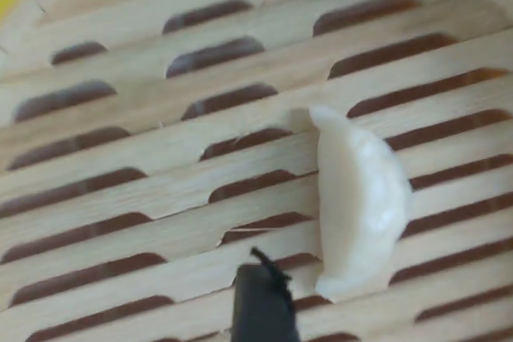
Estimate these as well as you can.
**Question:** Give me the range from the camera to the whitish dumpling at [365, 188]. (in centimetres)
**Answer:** 21

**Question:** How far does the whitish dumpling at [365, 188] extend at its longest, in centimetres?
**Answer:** 5

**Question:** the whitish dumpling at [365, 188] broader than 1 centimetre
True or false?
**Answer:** True

